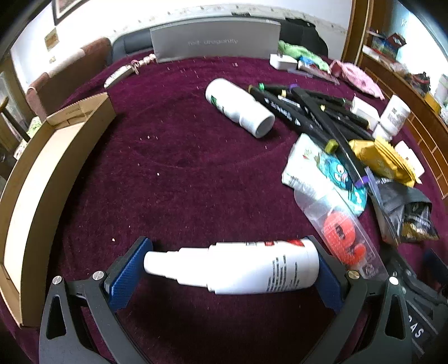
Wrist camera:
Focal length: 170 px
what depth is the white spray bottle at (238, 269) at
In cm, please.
~8.1 cm
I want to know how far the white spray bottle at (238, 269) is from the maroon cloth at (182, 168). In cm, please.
~10.0 cm
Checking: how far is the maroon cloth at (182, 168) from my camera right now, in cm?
~14.9 cm
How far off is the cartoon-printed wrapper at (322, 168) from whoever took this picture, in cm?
~12.3 cm
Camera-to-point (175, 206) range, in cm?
~13.0 cm
